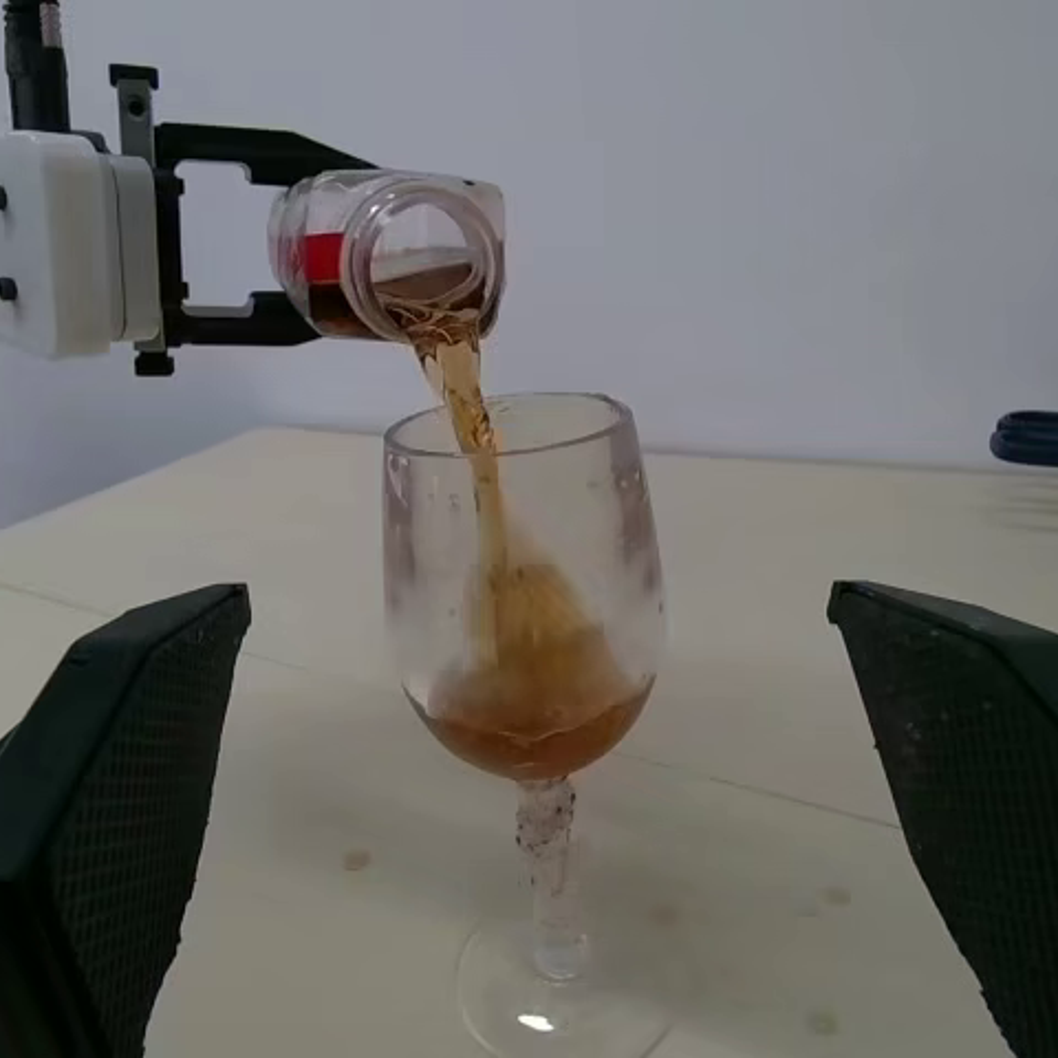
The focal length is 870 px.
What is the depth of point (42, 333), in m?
0.214
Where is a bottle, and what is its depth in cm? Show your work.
Position in the image: (358, 236)
Opposite edges: (270, 255), (503, 255)
Size in pixels = 503 - 270 = 233 px
True size ≈ 5.8 cm
Depth = focal length · true size / size in pixels = 870 · 5.8 / 233 = 21.7 cm
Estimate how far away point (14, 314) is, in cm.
21.8
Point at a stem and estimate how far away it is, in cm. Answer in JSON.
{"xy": [547, 803], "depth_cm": 24.6}
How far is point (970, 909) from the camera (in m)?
0.075
